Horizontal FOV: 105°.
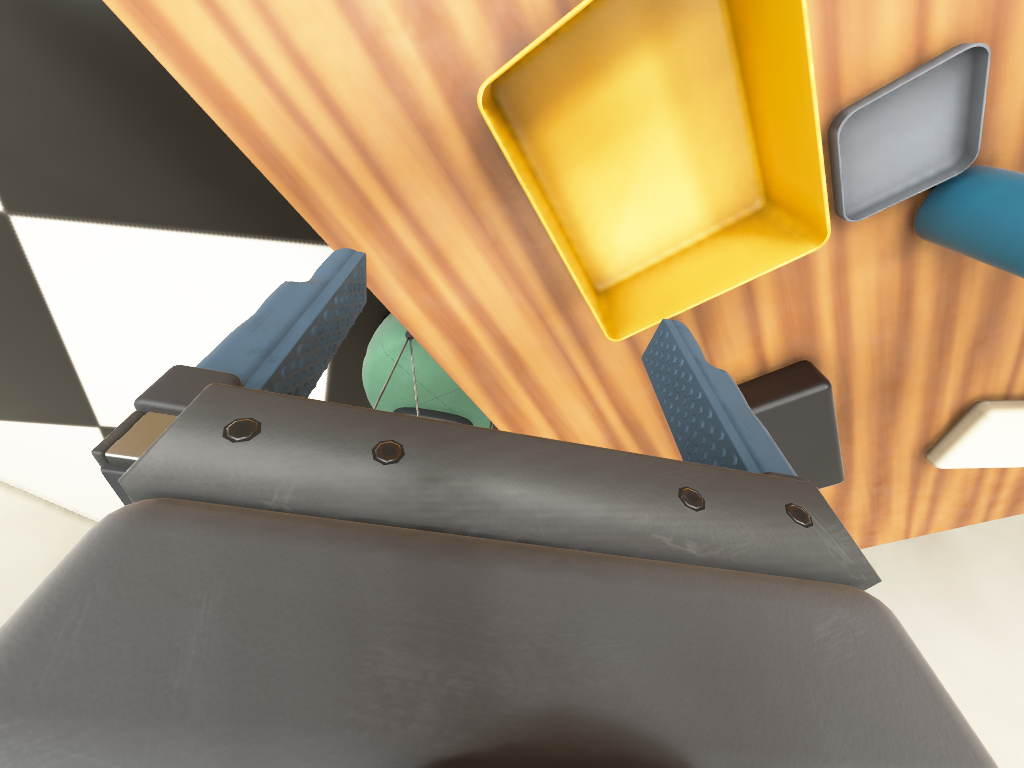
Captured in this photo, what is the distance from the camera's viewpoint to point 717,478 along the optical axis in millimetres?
72

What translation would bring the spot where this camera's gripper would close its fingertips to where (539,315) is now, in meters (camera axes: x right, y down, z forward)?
(0.030, -0.051, 0.304)

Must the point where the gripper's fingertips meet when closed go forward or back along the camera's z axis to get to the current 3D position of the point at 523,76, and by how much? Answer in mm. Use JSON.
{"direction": "forward", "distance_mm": 162}

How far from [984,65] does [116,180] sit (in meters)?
1.71

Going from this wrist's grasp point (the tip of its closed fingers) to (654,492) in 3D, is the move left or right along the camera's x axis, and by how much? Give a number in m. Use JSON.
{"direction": "right", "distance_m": 0.022}

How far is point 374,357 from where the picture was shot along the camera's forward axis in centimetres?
123.1

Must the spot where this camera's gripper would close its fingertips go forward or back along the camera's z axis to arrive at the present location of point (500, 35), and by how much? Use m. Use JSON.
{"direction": "forward", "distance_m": 0.149}

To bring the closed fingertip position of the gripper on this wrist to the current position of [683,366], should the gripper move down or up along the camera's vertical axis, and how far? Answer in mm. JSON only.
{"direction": "down", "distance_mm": 22}

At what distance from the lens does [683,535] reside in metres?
0.06

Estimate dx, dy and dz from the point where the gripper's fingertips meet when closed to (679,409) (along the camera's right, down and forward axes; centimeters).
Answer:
(5.3, 3.7, -2.1)

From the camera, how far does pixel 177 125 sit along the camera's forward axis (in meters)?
1.02

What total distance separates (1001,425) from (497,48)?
2.480 ft

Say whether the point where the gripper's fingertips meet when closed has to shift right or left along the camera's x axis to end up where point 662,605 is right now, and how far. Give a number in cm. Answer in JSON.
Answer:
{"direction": "right", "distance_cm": 1.8}

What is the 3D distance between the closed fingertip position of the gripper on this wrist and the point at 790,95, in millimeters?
268

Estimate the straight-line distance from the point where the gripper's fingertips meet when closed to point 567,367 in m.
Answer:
0.36

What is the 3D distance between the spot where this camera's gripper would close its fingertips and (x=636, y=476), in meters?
0.10

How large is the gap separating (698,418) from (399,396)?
4.189 ft

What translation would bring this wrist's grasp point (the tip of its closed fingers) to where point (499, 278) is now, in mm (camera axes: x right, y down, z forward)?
(-15, -86, 275)

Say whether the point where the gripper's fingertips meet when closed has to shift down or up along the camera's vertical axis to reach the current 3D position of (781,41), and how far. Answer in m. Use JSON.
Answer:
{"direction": "up", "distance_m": 0.185}

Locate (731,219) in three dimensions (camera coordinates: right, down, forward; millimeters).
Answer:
(212, -159, 379)
